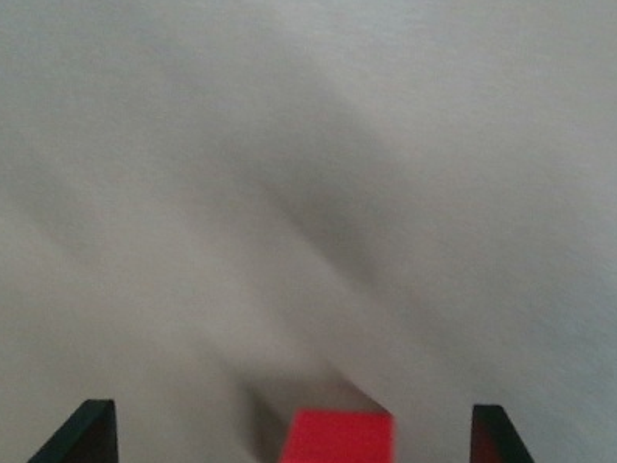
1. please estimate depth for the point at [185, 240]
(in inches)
Approximately 7.8 inches
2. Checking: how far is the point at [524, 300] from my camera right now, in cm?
Approximately 18.5 centimeters
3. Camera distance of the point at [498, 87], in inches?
Approximately 6.8 inches
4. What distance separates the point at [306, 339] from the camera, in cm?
Approximately 19.9 centimeters
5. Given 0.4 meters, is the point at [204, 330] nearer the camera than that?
Yep
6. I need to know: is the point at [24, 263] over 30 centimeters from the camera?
Nope
